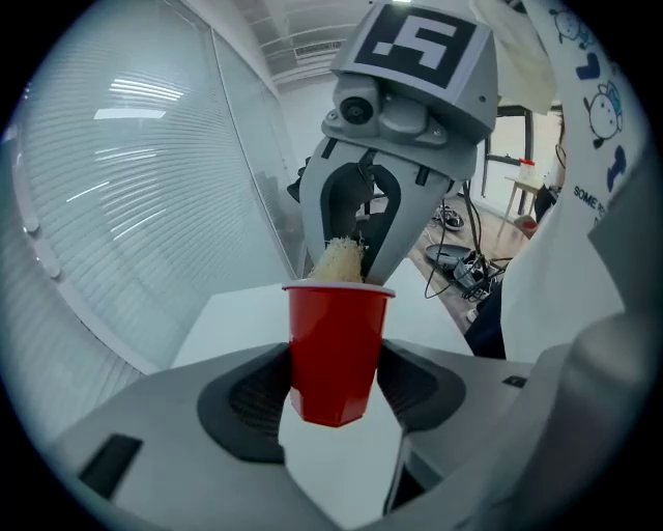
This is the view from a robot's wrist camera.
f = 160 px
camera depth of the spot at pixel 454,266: 1187 millimeters
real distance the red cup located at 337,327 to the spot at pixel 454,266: 1577 millimeters
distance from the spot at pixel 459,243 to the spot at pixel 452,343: 2064 millimeters
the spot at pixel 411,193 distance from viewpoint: 79 millimeters
